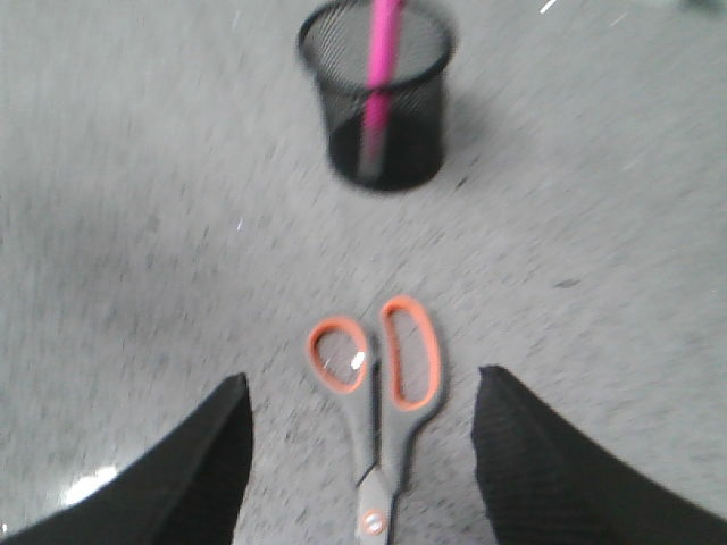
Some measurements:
distance camera the spot at x=13, y=250
1. 35 cm 2. 70 cm
1
I want to know how far the spot at x=215, y=203 is from the camera.
1. 51 cm 2. 37 cm
2
Is the spot at x=89, y=349 in front of the spot at x=178, y=87, as seen from the camera?
1. Yes 2. No
1
depth of the spot at x=685, y=244
1. 7 cm 2. 34 cm 3. 73 cm 4. 16 cm
2
closer to camera: the spot at x=559, y=68 or the spot at x=590, y=501?
1. the spot at x=559, y=68 2. the spot at x=590, y=501
2
